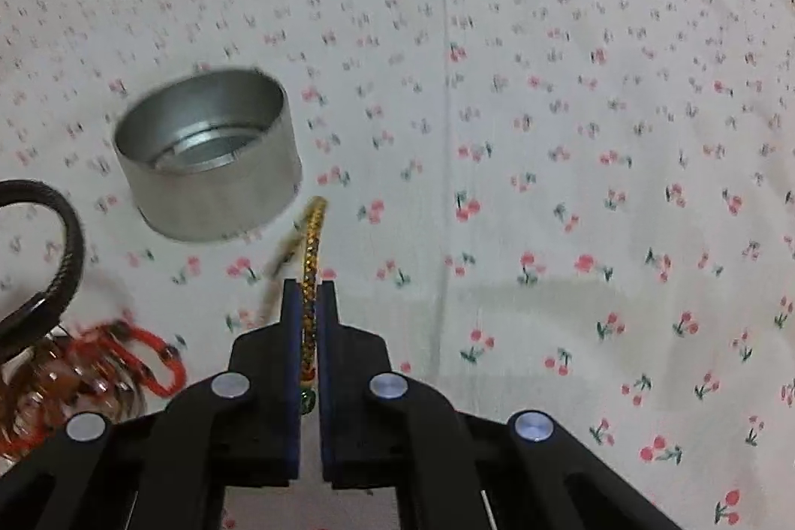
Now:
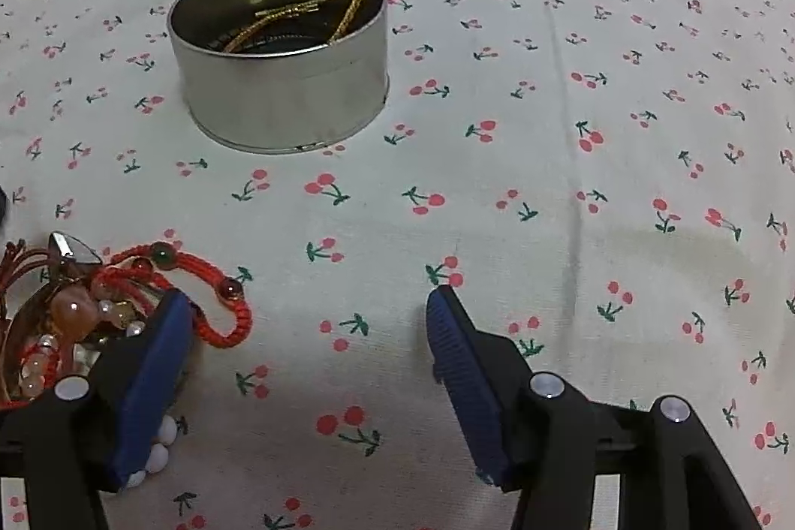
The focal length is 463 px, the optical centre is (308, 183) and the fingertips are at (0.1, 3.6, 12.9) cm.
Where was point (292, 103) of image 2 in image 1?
[216, 203]
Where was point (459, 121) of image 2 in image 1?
[354, 205]
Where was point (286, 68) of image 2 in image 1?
[203, 179]
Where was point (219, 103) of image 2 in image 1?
[158, 206]
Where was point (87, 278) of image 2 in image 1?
[63, 350]
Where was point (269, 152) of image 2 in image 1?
[200, 241]
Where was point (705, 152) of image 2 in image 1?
[583, 203]
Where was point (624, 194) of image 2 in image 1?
[492, 255]
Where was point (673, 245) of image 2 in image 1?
[539, 294]
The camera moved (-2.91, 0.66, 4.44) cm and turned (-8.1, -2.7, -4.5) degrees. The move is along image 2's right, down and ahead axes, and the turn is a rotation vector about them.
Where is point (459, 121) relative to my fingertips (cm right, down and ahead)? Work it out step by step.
Match in image 1: (354, 205)
Lens distortion: too large to triangulate
Estimated depth ~ 18.4 cm
Right of the camera ~ 6.3 cm
Down from the camera ~ -2.5 cm
From the fingertips = (right, down, depth) - fingertips = (6.3, -2.5, 18.4) - (0.1, 3.6, 12.9) = (6.2, -6.1, 5.5) cm
If I closed now, would that point be between the fingertips? no
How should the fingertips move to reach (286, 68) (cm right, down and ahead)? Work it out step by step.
Match in image 1: (203, 179)
Lens distortion: small
Corrected for the turn = (203, 179) rotated by (8.1, 2.7, 4.5) degrees = (228, 106)
Shift in x = 228 - 286 = -58 px
Pixels from centre = 228 - 308 = -80 px
Depth = (focal length * move right - pixels from centre * move ahead) / shift = (463 * (-2.91) - (-80) * 4.44) / (-58) = (-1347.33 - (-355.2)) / (-58) = -992.13 / (-58) = 17.1 cm
Right of the camera = (x - centre x) * depth / focal length = (286 - 308) * 17.1 / 463 = -0.8 cm
Down from the camera = (y - centre y) * depth / focal length = (68 - 183) * 17.1 / 463 = -4.2 cm
From the fingertips = (right, down, depth) - fingertips = (-0.8, -4.2, 17.1) - (0.1, 3.6, 12.9) = (-0.9, -7.8, 4.2) cm
If I closed now, would that point be between the fingertips? no
